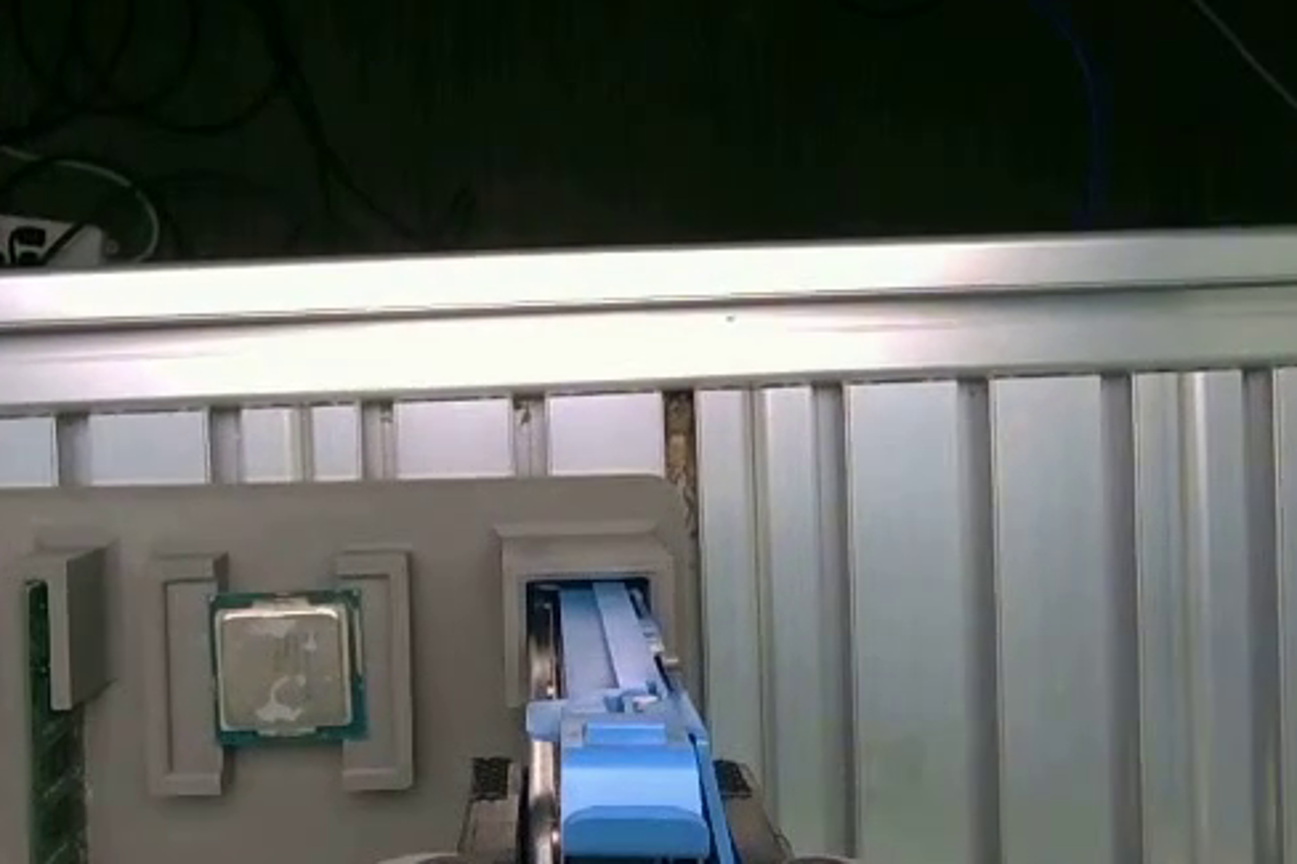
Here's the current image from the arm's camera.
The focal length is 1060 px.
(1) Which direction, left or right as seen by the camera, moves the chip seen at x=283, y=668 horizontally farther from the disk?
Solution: Left.
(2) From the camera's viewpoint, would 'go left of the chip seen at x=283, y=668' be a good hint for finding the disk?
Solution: No.
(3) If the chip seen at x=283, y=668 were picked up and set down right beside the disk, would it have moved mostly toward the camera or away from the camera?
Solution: Toward the camera.
